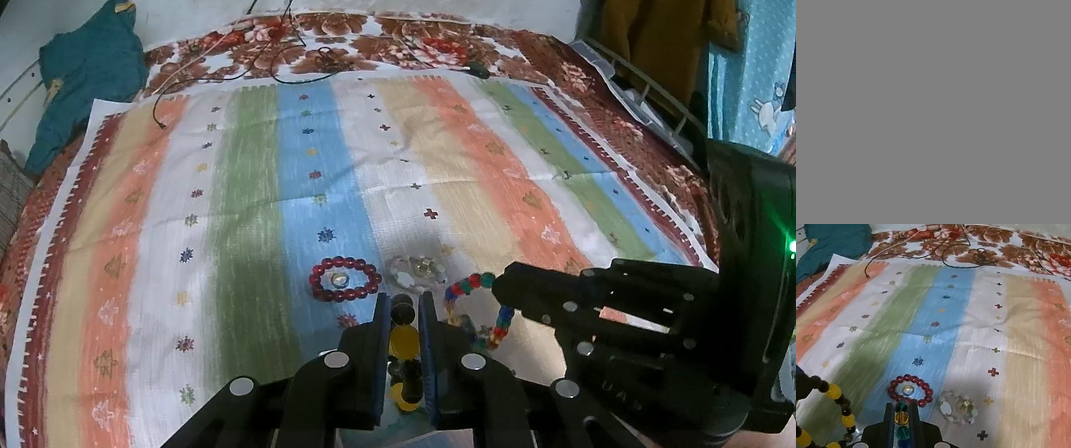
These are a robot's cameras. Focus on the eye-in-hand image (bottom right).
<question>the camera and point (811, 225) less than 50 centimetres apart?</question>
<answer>no</answer>
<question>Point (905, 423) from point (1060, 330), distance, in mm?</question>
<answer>about 457 millimetres</answer>
